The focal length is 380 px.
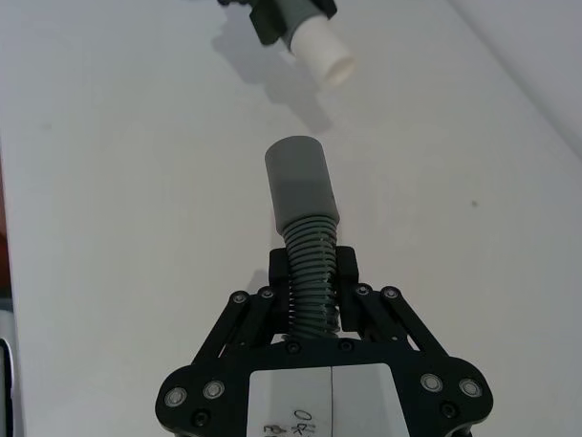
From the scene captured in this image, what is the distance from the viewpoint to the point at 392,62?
344 mm

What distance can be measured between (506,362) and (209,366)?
0.202 meters

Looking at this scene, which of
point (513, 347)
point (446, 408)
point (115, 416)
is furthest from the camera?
point (513, 347)

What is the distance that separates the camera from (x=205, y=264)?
0.756 ft

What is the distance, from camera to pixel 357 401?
0.319 ft

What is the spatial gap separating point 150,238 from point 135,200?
30 millimetres

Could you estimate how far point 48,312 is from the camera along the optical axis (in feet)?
0.677

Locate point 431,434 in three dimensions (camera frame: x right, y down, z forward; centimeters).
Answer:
(3.6, 5.5, 9.4)

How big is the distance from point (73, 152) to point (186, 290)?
12.6 centimetres

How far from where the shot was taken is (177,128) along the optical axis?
0.895 feet

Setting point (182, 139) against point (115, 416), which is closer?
point (115, 416)

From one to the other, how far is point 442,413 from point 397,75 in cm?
30.6

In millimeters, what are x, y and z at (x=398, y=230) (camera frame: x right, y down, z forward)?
(75, 9, 262)

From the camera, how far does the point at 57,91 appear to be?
27.6 centimetres

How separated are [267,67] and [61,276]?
22.0 cm

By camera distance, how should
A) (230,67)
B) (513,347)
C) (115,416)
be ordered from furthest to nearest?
(230,67) > (513,347) > (115,416)

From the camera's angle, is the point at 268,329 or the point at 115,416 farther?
the point at 115,416

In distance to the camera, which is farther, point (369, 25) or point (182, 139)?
point (369, 25)

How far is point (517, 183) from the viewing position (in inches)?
11.87

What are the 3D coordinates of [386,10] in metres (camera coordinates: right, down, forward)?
(0.097, -0.210, 0.377)

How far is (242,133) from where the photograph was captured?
0.279 meters

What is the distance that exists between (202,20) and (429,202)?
25.1cm

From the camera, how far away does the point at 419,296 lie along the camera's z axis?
24.0cm
